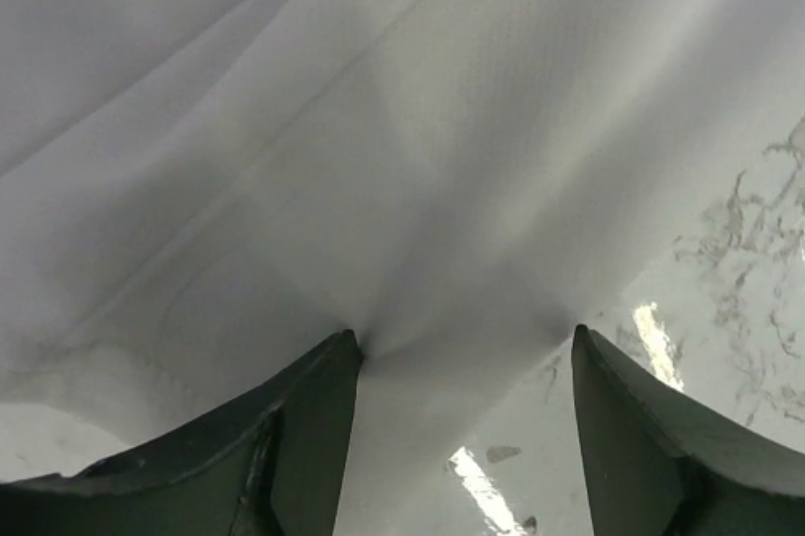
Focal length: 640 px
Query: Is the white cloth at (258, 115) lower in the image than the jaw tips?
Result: No.
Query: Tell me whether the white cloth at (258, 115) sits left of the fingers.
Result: Yes.
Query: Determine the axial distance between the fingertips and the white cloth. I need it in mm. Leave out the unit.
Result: 22
